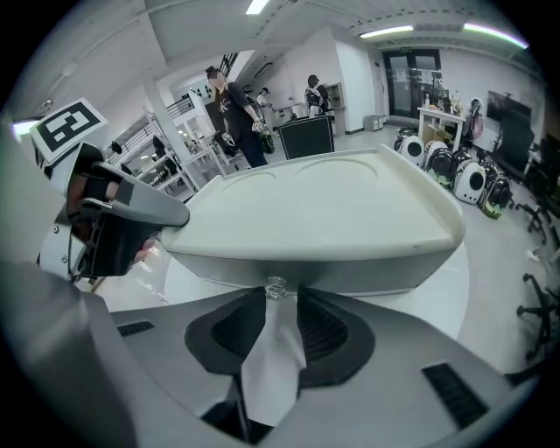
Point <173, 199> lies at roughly 0.107 m from the camera.
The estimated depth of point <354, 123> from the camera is 2.700 m.
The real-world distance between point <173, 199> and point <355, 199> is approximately 0.161 m.
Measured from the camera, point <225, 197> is 0.144 m away.
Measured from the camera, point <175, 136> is 1.854 m away.
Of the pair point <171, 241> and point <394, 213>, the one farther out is point <171, 241>.
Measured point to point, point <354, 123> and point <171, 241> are 4.161 m apart.
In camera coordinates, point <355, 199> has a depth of 0.087 m.
